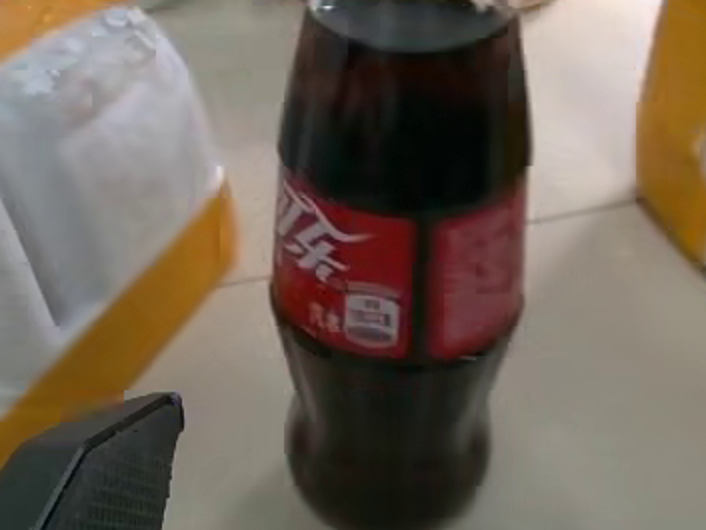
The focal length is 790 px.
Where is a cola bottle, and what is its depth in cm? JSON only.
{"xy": [405, 143], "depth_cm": 12.8}
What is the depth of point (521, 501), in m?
0.224
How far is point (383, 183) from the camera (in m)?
0.132
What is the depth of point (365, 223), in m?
0.136
